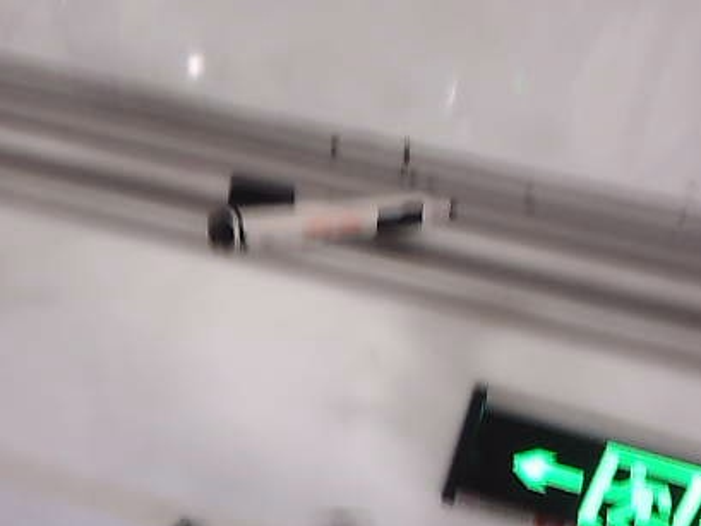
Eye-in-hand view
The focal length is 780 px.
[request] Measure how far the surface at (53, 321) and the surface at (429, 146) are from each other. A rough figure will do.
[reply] It comes to 64 centimeters.
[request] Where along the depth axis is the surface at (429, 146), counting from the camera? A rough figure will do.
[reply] 39 centimeters from the camera.
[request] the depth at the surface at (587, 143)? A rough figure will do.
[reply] The surface at (587, 143) sits about 38 centimeters away.
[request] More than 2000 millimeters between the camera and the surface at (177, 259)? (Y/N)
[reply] N.
